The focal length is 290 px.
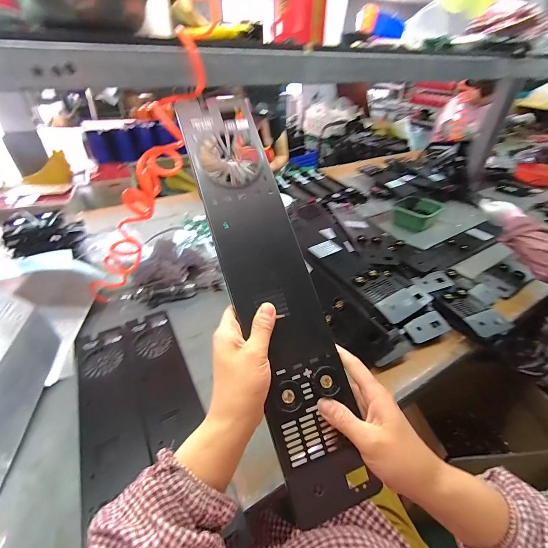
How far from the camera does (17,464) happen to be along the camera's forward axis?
0.455m

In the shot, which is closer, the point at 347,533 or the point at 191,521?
the point at 191,521

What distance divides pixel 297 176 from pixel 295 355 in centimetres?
140.0

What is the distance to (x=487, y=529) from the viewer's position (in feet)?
0.845

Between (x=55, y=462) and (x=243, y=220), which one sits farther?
(x=55, y=462)

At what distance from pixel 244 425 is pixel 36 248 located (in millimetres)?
862

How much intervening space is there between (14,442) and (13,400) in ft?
0.209

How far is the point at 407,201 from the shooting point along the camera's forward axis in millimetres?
1214

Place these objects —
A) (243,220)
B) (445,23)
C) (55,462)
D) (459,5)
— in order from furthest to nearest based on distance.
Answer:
(459,5), (445,23), (55,462), (243,220)

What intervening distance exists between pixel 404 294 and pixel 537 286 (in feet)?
1.487

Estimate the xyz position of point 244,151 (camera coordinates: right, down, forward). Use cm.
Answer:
(-3.8, -15.9, 37.7)

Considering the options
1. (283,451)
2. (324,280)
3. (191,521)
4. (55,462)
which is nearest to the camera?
(191,521)

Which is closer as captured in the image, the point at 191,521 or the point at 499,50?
the point at 191,521

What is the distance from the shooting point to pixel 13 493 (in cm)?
43.3

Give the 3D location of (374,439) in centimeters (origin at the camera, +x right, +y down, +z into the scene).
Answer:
(9.2, 15.3, 26.8)

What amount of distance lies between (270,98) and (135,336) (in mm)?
1301

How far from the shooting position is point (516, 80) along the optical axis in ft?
3.771

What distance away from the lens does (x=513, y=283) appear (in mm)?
853

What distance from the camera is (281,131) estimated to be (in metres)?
1.647

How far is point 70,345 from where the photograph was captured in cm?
62.8

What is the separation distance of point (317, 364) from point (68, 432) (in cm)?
48.9

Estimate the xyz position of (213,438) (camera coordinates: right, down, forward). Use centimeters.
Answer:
(-5.3, 14.4, 25.4)

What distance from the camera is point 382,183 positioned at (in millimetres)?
1411
